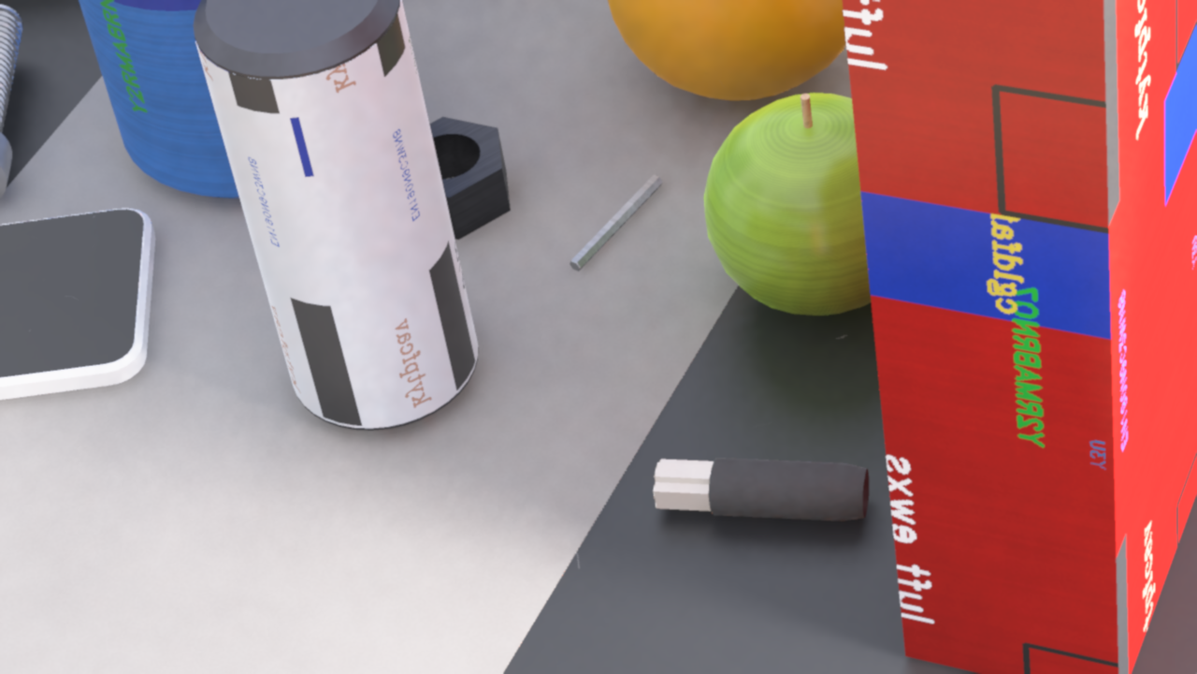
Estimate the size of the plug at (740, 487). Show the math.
Actual size ≈ 5.6 cm
Opposite edges: (655, 483), (868, 493)
Apparent size = √((868 - 655)² + (493 - 483)²) = 213 px
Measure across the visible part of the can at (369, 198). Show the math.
Actual size ≈ 5.2 cm
Opposite edges: (248, 225), (442, 182)
Apparent size = √((442 - 248)² + (225 - 182)²) = 199 px
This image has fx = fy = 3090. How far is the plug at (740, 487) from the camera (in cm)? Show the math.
Depth = focal length × actual size / apparent size = 3090 × 5.6 / 213 = 81.2 cm
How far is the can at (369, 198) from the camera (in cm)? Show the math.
Depth = focal length × actual size / apparent size = 3090 × 5.2 / 199 = 80.7 cm
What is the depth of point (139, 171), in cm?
94.8
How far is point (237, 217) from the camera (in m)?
0.926
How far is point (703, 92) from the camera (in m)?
0.914
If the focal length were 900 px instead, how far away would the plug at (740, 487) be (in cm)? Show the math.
Depth = focal length × actual size / apparent size = 900 × 5.6 / 213 = 23.7 cm
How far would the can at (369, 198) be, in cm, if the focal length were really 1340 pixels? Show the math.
Depth = focal length × actual size / apparent size = 1340 × 5.2 / 199 = 35.0 cm
